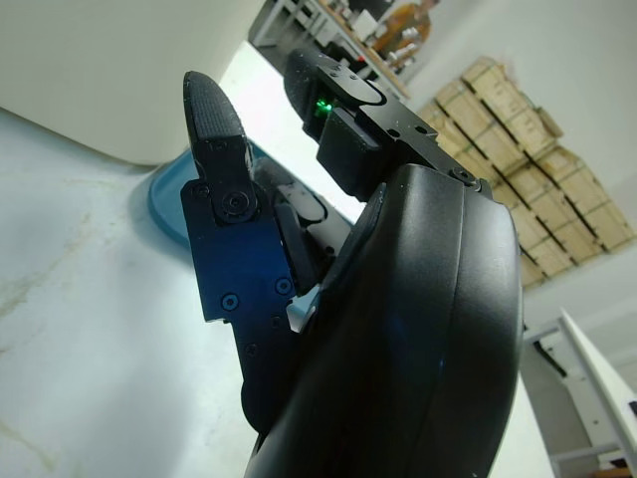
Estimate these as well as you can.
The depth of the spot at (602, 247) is 311.4 centimeters.
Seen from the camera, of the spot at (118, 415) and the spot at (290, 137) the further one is the spot at (290, 137).
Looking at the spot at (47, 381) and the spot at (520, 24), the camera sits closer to the spot at (47, 381).
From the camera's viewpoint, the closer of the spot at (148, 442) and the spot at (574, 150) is the spot at (148, 442).
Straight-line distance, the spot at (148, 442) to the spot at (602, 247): 437.7 centimeters.
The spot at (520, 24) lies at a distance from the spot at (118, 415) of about 440.8 centimeters.
